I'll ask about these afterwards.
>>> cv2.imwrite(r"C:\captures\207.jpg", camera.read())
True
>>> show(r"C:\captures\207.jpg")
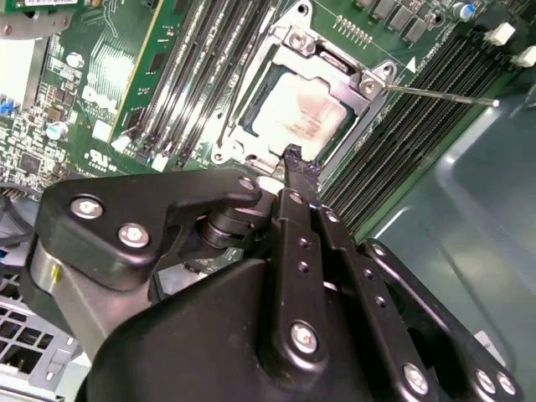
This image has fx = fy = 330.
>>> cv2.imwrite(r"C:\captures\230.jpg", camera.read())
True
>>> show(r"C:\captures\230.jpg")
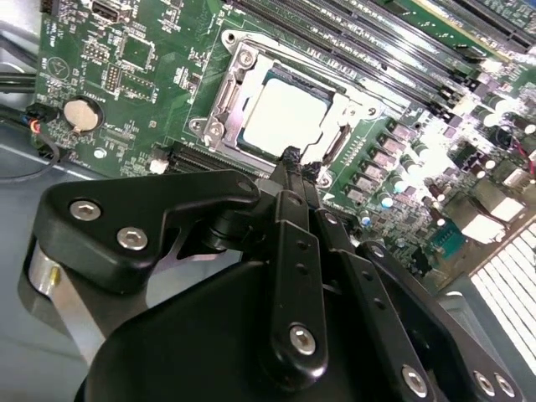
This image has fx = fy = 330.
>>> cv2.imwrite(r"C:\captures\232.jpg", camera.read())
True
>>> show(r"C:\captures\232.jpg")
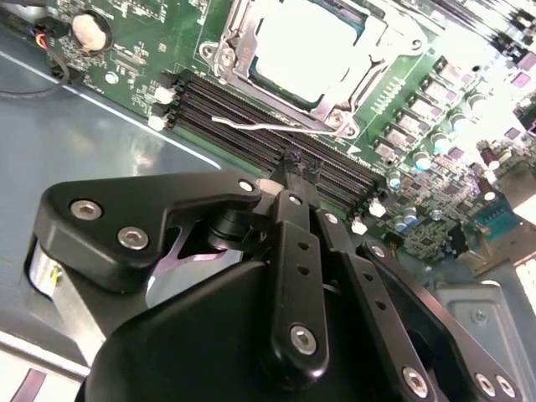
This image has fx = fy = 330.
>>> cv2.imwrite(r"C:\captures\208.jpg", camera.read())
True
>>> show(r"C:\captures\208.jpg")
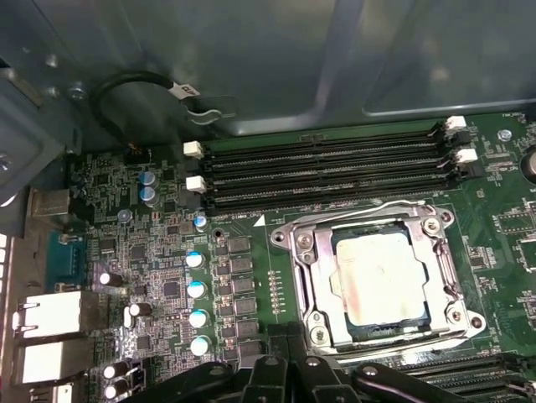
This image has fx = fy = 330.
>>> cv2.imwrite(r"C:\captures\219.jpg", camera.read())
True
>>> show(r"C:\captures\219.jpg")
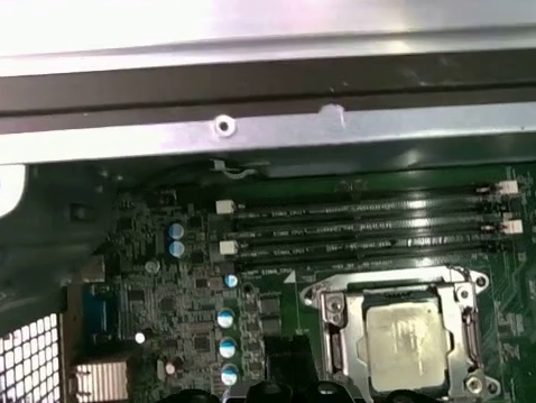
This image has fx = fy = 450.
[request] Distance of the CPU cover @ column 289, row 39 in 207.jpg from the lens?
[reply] 16.8 cm.
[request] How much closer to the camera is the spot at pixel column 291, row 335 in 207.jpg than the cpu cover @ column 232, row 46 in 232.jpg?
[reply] 11.4 cm.
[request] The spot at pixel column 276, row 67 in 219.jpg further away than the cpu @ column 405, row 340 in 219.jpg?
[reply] No.
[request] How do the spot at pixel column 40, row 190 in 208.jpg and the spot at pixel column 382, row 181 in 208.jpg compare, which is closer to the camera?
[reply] The spot at pixel column 40, row 190 in 208.jpg.
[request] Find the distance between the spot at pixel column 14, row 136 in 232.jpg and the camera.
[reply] 17.4 cm.
